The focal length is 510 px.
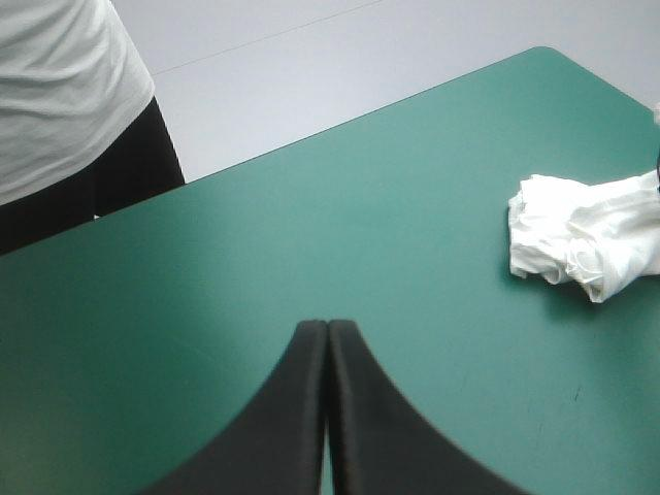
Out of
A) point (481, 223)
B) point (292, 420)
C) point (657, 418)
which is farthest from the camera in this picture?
point (481, 223)

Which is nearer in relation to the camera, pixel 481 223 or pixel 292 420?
pixel 292 420

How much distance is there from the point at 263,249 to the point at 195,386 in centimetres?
19.4

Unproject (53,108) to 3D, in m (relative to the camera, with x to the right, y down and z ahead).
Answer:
(-0.323, -0.135, 0.611)

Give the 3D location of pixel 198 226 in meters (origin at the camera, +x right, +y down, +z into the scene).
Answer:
(-0.177, 0.006, 0.708)

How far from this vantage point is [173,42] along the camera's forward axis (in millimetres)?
2270

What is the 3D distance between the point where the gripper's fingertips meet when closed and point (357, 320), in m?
0.483

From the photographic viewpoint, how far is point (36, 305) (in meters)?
0.637

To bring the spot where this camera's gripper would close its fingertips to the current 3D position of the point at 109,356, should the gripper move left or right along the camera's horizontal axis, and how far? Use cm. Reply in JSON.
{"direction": "left", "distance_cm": 24.8}

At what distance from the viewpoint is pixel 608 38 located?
6.949 feet

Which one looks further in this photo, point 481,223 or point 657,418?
point 481,223

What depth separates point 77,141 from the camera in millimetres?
665

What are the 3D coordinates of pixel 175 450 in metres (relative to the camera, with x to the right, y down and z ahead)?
(-0.150, 0.228, 0.514)

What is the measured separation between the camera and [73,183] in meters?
0.726

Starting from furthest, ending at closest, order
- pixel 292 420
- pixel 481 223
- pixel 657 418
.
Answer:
pixel 481 223
pixel 657 418
pixel 292 420

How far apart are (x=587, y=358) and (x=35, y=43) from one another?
2.225 ft

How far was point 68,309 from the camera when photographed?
63.1 centimetres

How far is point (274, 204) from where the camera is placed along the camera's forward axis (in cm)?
72.5

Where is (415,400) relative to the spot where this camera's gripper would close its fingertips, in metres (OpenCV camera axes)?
(0.090, 0.153, 0.408)

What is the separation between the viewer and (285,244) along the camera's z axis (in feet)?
2.220

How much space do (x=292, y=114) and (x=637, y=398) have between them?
1570 millimetres

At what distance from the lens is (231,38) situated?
2.272 m

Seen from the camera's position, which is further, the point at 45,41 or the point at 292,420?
the point at 45,41

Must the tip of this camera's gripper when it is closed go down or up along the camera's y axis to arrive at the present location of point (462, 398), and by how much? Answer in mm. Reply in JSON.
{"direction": "down", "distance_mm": 150}

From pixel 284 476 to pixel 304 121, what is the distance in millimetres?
1858

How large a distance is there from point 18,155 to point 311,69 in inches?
62.70

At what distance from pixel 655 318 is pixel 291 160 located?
0.511 meters
